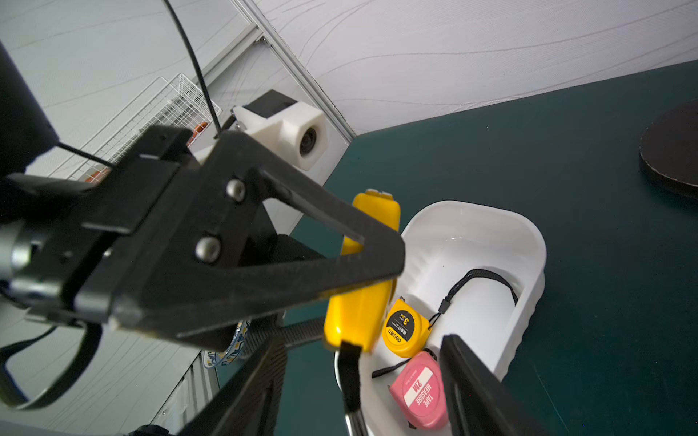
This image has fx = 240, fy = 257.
Input: What's the approach distance from the fingertips to the white storage box seen at (459, 237), in cm?
Output: 24.4 cm
Input: Is the white storage box seen at (459, 237) on the left or right of the gripper as seen in the photo?
Output: right
